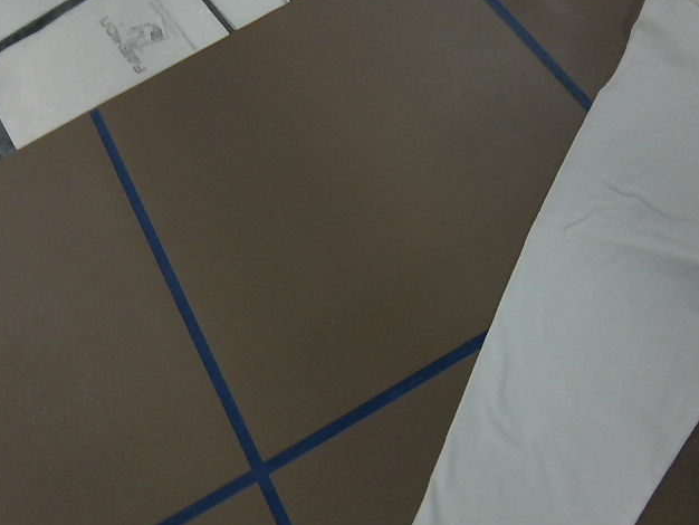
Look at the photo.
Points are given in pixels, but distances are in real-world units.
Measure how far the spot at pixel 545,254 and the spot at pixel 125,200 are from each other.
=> They're about 38.3 cm apart.
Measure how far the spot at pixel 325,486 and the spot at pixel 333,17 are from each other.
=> They're about 44.3 cm apart.
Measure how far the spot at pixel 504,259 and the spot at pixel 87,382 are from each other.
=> They're about 36.7 cm apart.
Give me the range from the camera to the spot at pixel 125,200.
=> Estimated at 49.3 cm.
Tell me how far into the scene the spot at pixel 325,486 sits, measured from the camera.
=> Approximately 39.4 cm.
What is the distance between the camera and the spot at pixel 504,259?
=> I'd estimate 43.2 cm.
